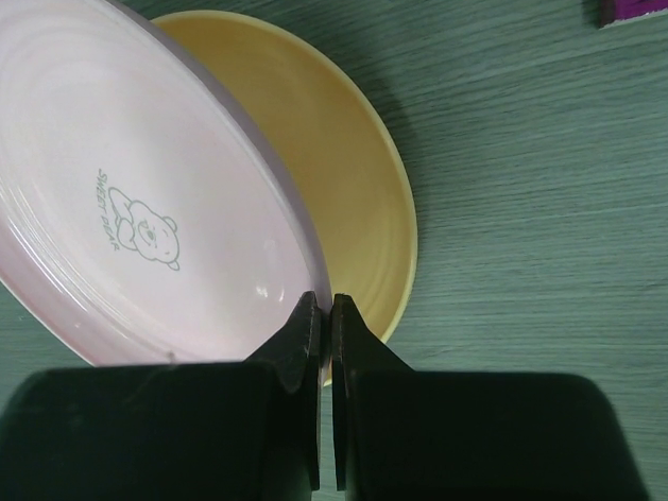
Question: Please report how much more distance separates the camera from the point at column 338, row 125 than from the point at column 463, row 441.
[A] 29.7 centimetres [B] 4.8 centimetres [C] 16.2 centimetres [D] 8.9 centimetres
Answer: C

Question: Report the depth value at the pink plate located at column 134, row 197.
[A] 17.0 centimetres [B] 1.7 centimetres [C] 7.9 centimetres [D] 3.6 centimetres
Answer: A

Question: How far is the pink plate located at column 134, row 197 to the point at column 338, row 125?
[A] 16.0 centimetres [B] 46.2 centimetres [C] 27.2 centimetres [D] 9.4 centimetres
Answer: D

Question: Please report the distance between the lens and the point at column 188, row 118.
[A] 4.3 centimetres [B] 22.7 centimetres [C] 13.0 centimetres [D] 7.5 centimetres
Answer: C

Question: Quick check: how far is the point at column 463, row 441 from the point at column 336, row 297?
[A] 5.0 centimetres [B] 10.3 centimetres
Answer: B

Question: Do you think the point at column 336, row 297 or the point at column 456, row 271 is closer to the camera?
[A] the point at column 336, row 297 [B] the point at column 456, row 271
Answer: A

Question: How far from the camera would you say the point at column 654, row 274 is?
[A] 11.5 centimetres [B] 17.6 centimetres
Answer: B

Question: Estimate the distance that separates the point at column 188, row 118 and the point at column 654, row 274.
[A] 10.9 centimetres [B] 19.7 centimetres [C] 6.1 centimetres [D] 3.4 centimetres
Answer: B

